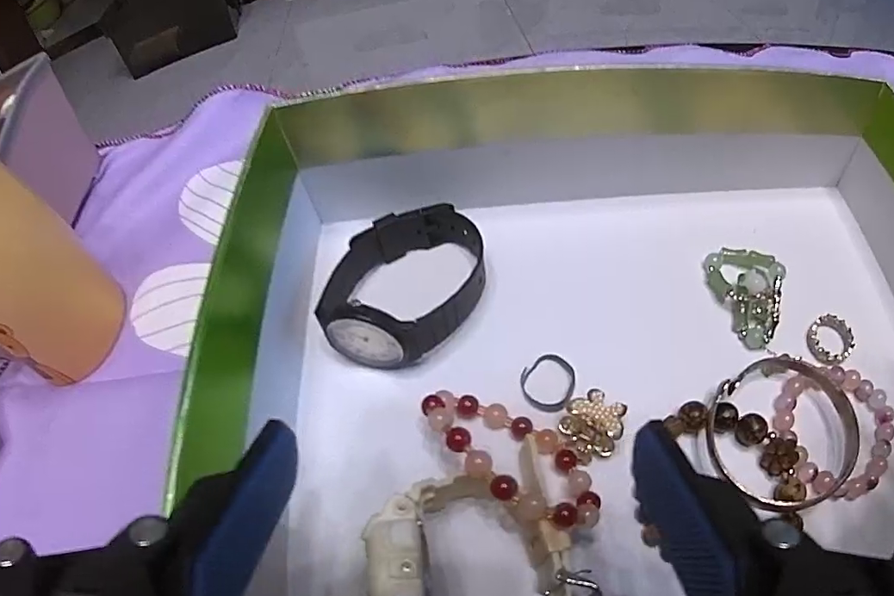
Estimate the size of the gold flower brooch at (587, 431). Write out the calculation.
Physical size ≈ 2.1 cm
Edge pixels: (574, 453), (607, 401)
Size in the image = √((607 − 574)² + (453 − 401)²) = 62 px
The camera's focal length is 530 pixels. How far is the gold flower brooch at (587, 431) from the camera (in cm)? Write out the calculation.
Depth = focal length × physical size / size in the image = 530 × 2.1 / 62 = 18.0 cm
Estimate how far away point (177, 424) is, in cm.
11.7
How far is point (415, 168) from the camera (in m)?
0.218
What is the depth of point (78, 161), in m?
0.284
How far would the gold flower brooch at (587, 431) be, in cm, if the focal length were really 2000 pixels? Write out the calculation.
Depth = focal length × physical size / size in the image = 2000 × 2.1 / 62 = 67.7 cm
